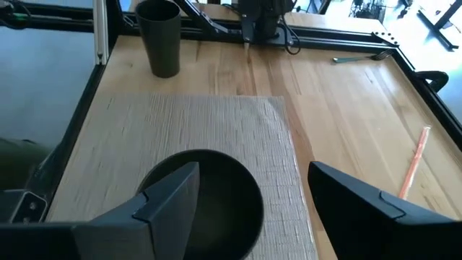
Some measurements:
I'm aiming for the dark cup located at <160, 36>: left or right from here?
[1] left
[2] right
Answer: 1
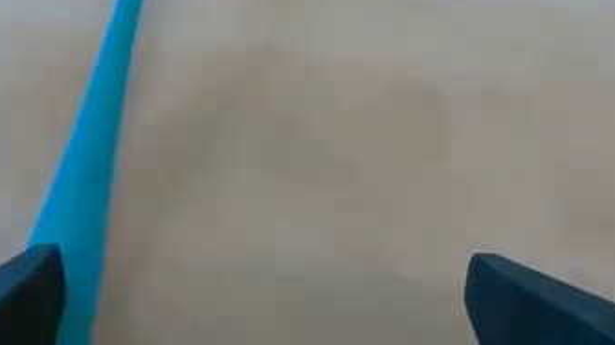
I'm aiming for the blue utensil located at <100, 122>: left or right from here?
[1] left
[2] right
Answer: 1
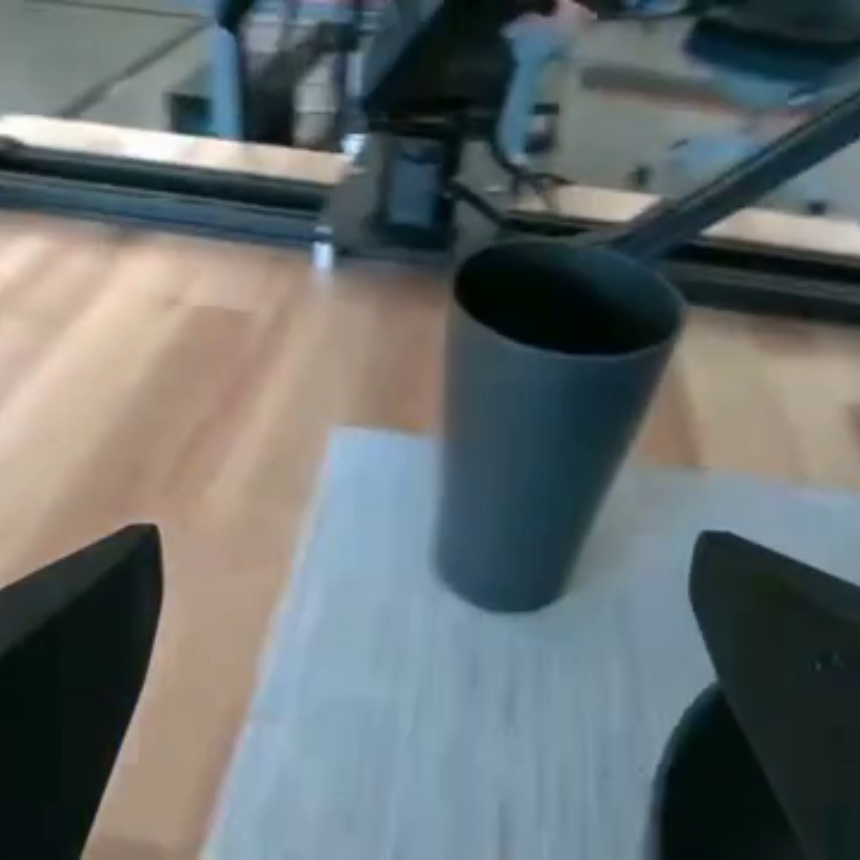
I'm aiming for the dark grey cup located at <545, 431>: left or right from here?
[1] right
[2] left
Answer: 1
